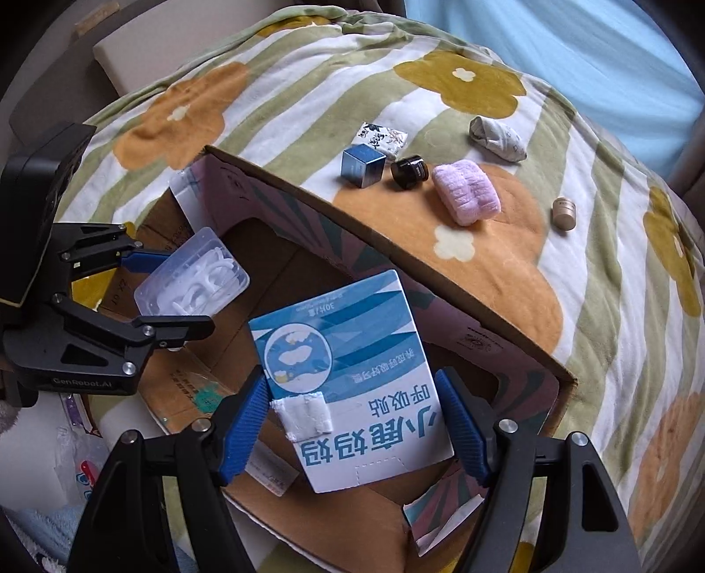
(1) Quick one: the surface at <450, 161> nearer the lens than the surface at <518, 322>? (yes/no)
Solution: no
(2) How far does the surface at <326, 116> lie from the point of view of this shot (centimeters)? Tell me briefly.
Solution: Estimated at 30.9 cm.
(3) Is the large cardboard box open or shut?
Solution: The cardboard box is open at the top.
(4) between the surface at <457, 247> and the surface at <293, 165> which is further from camera
Tell me briefly.
Solution: The surface at <293, 165>, I'd say.
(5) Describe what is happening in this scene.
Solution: Black gripper jaws with blue pads are positioned around a blue and white package with Chinese writing, over a cardboard box. Another gripper on the left is at a clear plastic case holding white items. Several small objects lie nearby on a striped, flower-patterned bedspread.
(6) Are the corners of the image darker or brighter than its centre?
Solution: Darker
(7) How far does the camera sit from the open cardboard box at <282, 264> (centimeters)? Answer in a sentence.
Solution: The depth is 26.3 cm.
